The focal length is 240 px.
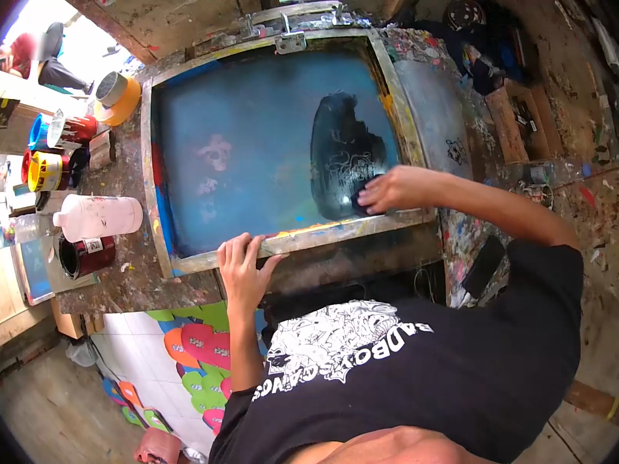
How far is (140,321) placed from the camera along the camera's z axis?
42.06 inches

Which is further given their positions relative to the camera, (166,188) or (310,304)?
(310,304)

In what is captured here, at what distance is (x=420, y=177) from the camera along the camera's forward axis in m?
0.333

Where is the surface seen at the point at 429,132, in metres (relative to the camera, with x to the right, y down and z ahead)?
(0.268, -0.223, 0.450)

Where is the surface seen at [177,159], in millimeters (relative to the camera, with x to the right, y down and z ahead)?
(-276, -149, 425)

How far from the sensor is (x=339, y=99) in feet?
1.405

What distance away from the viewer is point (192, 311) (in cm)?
110.2

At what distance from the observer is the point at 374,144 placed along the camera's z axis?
0.437 metres

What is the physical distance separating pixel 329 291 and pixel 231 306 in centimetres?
25.7

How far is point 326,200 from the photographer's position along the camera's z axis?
1.465ft

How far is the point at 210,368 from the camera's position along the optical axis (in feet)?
3.666

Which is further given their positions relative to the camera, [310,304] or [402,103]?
[310,304]

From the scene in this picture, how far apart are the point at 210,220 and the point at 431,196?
402 mm

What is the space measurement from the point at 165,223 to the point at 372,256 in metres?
0.433

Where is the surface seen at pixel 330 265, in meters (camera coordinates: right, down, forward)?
(0.055, 0.087, 0.611)

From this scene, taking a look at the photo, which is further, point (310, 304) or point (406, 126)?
point (310, 304)

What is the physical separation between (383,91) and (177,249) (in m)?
0.547

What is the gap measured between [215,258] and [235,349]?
0.571ft

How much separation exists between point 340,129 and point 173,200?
0.368 meters

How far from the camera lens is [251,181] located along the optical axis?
439 mm

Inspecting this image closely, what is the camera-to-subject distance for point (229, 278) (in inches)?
15.15
